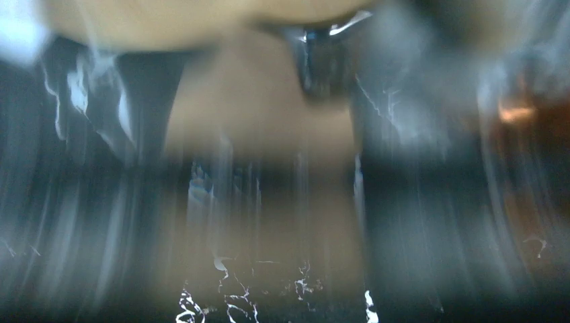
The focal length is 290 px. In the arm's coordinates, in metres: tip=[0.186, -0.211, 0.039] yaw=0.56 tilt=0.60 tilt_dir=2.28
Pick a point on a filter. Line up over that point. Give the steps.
Filter: at (259, 134)
Where the gripper would land: (279, 184)
Offset right in the picture ≈ -0.012 m
Offset up in the picture ≈ 0.029 m
Picture right, in the arm's axes = (cos(yaw), sin(yaw)) = (cos(0.56), sin(0.56)) = (0.847, 0.531)
Picture up, in the arm's axes = (-sin(yaw), cos(yaw)) = (-0.531, 0.847)
Move = offset right × picture right + offset up × picture up = -0.012 × (0.847, 0.531) + 0.029 × (-0.531, 0.847) = (-0.026, 0.018) m
New position = tip + move = (0.186, -0.211) + (-0.026, 0.018) = (0.160, -0.193) m
Distance to move = √((-0.026)² + 0.018²) = 0.032 m
Lined up before moving (within 0.02 m)? 0.032 ≥ 0.02, so no
